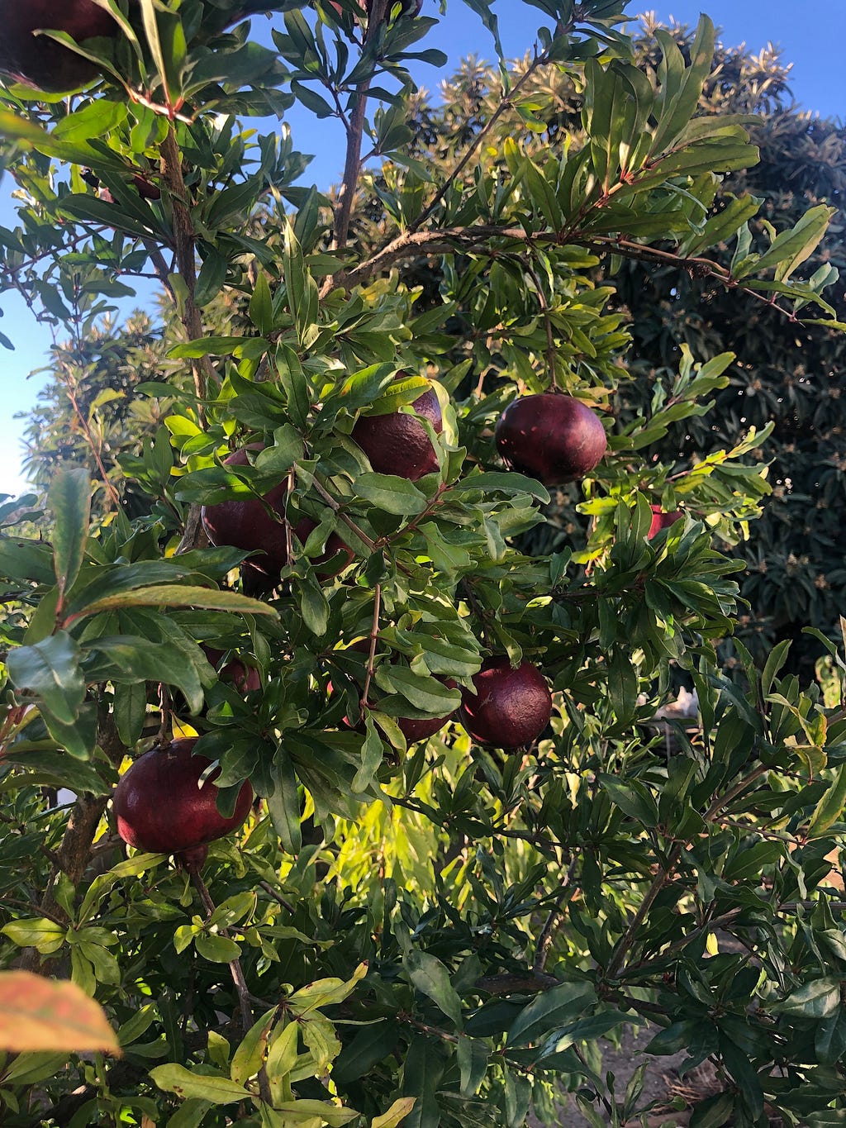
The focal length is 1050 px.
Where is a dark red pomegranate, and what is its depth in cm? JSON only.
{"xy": [265, 529], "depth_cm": 60.6}
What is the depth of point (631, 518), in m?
0.772
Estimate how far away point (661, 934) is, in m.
0.774
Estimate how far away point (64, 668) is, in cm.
39.0
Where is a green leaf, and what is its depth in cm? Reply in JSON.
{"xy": [178, 599], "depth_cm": 41.8}
